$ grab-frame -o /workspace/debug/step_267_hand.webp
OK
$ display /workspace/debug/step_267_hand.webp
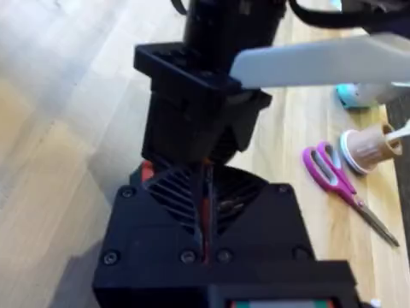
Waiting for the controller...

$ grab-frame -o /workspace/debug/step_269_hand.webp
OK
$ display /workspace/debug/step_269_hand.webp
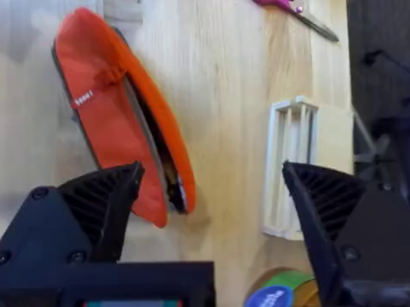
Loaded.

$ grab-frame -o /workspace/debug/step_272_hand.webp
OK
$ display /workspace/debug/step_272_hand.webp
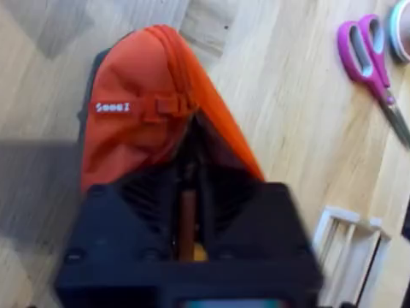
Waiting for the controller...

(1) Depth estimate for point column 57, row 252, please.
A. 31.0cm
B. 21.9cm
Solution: B
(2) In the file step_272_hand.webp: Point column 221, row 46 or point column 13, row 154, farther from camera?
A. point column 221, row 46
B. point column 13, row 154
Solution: A
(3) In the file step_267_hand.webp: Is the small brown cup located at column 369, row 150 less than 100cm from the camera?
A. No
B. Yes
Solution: B
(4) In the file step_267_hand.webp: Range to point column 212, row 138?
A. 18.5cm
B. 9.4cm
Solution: A
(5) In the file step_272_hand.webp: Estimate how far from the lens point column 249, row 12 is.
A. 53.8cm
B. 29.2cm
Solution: B
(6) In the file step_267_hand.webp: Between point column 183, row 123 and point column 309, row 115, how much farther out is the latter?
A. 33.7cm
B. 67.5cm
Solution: A
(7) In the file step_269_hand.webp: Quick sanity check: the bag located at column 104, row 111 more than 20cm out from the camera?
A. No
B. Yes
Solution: B
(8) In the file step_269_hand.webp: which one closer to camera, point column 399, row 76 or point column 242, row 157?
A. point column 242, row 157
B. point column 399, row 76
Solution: A
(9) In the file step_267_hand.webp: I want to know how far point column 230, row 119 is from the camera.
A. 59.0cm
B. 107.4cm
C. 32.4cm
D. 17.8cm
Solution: D
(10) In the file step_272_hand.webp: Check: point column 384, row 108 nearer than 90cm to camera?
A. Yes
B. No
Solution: A
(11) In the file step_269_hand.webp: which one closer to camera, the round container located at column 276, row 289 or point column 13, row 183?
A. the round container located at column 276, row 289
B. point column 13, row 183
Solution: B
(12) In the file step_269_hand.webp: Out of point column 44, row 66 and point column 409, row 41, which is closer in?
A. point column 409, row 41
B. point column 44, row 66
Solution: B
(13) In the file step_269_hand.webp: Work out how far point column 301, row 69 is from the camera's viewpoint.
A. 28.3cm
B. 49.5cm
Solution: B
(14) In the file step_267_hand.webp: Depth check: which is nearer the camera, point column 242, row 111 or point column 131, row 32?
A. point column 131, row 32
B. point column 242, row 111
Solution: B
